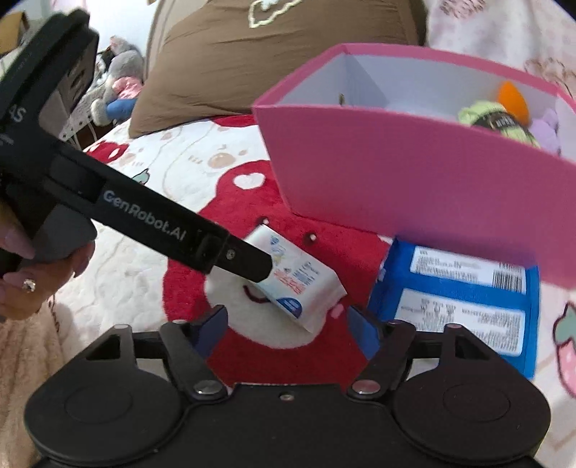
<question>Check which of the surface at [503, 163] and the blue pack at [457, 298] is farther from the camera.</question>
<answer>The blue pack at [457, 298].</answer>
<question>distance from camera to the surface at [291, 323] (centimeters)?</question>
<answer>~18.2 centimeters.</answer>
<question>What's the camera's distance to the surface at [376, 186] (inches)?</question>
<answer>~6.3 inches.</answer>
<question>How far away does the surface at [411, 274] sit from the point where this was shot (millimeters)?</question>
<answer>~172 millimeters.</answer>
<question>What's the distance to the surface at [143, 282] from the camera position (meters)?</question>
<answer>~0.239 meters.</answer>
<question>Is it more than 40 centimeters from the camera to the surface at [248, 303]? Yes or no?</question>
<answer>No.</answer>
